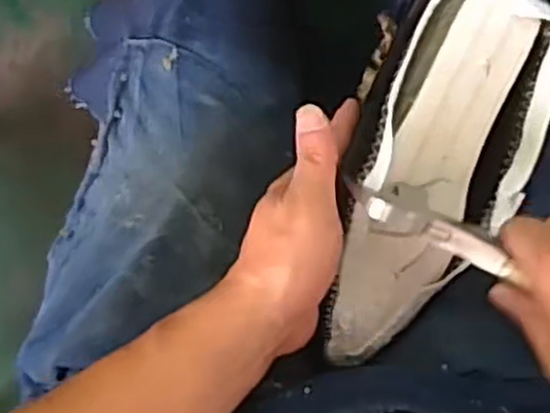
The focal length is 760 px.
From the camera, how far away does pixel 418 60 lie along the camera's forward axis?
0.420 metres

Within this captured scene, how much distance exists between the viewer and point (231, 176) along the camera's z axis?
0.477m

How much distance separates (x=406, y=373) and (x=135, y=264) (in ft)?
0.573

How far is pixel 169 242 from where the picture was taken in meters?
0.456

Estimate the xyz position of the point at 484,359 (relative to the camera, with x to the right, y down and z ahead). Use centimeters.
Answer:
(11.9, 8.7, 44.4)

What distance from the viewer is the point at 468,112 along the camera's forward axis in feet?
1.431

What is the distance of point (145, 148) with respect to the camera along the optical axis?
18.87 inches

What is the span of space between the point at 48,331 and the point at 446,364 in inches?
9.60

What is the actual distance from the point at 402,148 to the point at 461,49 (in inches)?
2.51

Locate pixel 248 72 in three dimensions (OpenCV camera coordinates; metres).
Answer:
(-0.018, -0.089, 0.495)

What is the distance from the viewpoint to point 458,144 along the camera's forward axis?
44.0 centimetres

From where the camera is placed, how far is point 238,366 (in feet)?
1.305

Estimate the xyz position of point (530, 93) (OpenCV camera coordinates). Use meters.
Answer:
(0.149, -0.067, 0.448)

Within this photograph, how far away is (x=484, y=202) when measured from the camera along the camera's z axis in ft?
1.520

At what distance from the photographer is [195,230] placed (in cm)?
46.2

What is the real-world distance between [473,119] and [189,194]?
17.4 centimetres

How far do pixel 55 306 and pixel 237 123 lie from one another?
16.6 centimetres

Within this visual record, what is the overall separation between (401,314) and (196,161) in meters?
0.158
